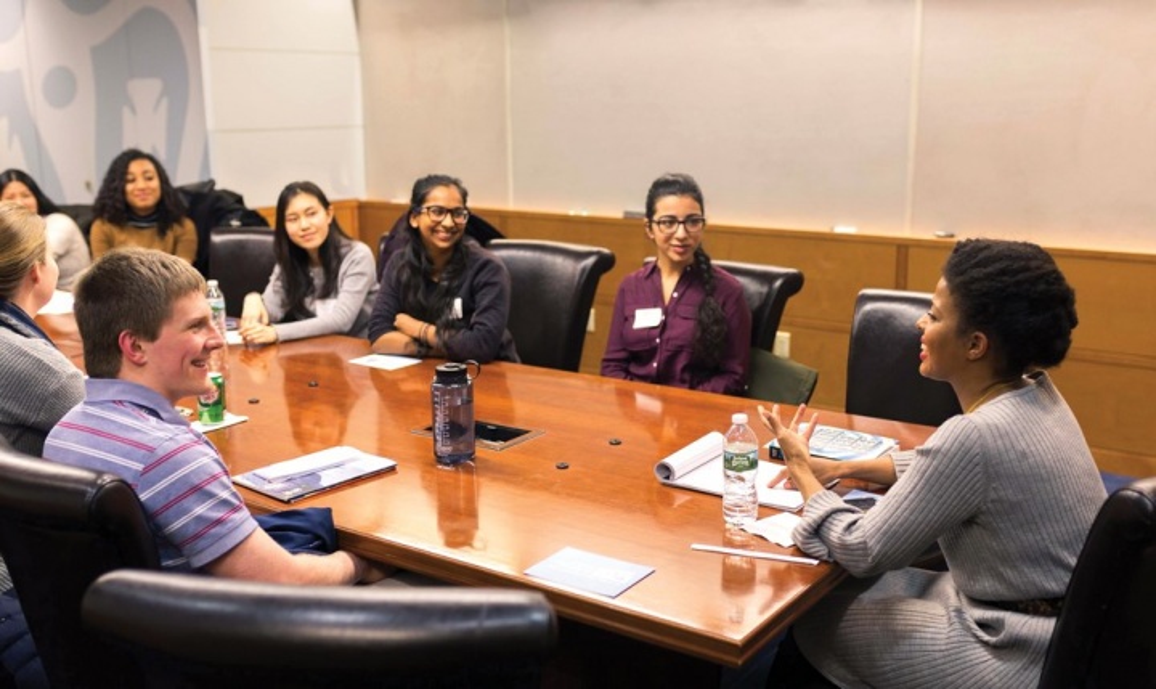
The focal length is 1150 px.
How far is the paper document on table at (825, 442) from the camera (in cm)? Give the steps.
Opposite edges: (768, 443), (898, 445)
Physical size ≈ 28.9 cm
Size in pixels = √((898 - 768)² + (445 - 443)²) = 130 px
Depth = focal length × physical size / size in pixels = 1150 × 28.9 / 130 = 255.7 cm
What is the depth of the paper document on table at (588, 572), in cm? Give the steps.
Opposite edges: (524, 572), (653, 569)
Physical size ≈ 21.4 cm
Size in pixels = √((653 - 524)² + (572 - 569)²) = 129 px
Depth = focal length × physical size / size in pixels = 1150 × 21.4 / 129 = 190.8 cm
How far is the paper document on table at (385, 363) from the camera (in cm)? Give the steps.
Opposite edges: (350, 359), (415, 364)
Physical size ≈ 19.8 cm
Size in pixels = √((415 - 350)² + (364 - 359)²) = 65 px
Depth = focal length × physical size / size in pixels = 1150 × 19.8 / 65 = 350.3 cm
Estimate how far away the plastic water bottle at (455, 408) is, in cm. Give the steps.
Opposite edges: (451, 362), (454, 466)
Physical size ≈ 22.5 cm
Size in pixels = √((454 - 451)² + (466 - 362)²) = 104 px
Depth = focal length × physical size / size in pixels = 1150 × 22.5 / 104 = 248.8 cm
